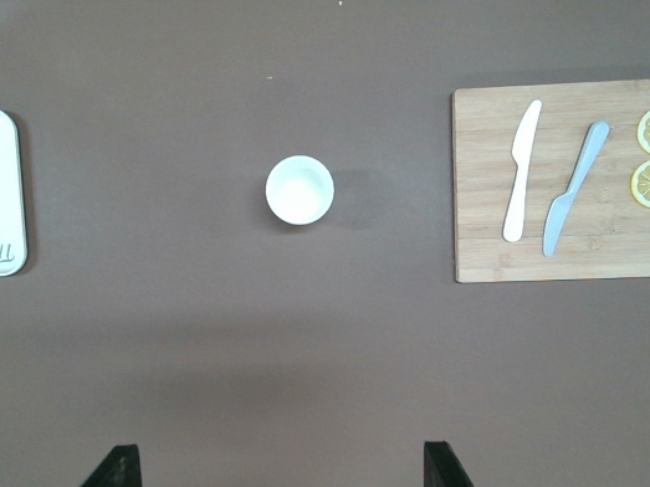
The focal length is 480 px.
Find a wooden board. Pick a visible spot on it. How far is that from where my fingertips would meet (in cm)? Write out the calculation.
Where the fingertips would meet: pixel (282, 451), depth ≈ 16.4 cm
Wooden board: pixel (613, 237), depth ≈ 58.9 cm
Forward = object depth - fingertip depth = 58.9 - 16.4 = 42.5 cm
Right of the fingertips ≈ 38.1 cm
Down from the fingertips ≈ -10.7 cm
Straight-line distance = √(forward² + right² + down²) = √(42.5² + 38.1² + (-10.7)²) = 58.1 cm
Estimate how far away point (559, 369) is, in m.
0.617
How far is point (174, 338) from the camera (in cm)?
64.1
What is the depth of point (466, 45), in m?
0.595
